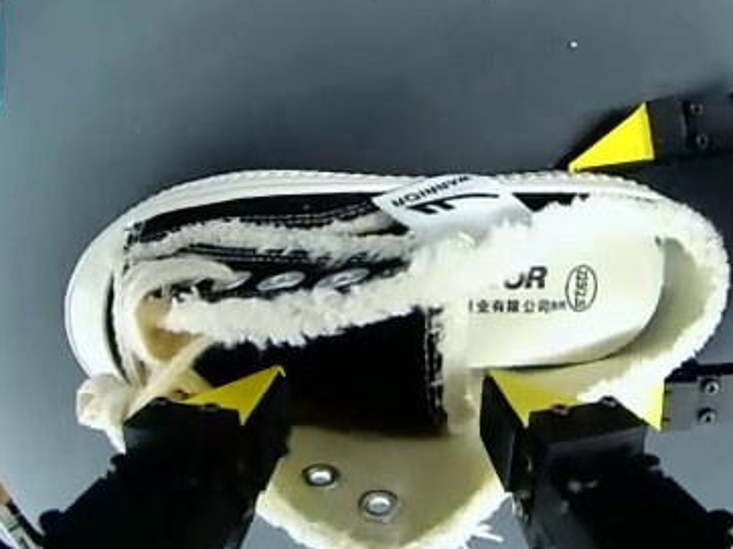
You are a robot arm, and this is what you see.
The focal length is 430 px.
**Question:** how far away is the black tongue @ (369, 369) from the spot at (108, 452)
No need to be exact.
**Answer:** 248 millimeters

**Question:** how far away is the spot at (393, 294) from the spot at (711, 238)
No need to be exact.
**Answer:** 102 millimeters

**Question:** how far away is the spot at (363, 118) from the spot at (278, 236)
No need to be exact.
**Answer:** 68 millimeters

**Question:** how far away is the spot at (503, 209) from the spot at (339, 102)
No need to be exact.
**Answer:** 86 millimeters

**Question:** In this image, is the spot at (339, 102) over 200 millimeters away from the camera? Return a boolean.
**Answer:** False

**Question:** How far off is the black tongue @ (369, 369) from whoever took this picture? No need to be exact.
**Answer:** 120 millimeters

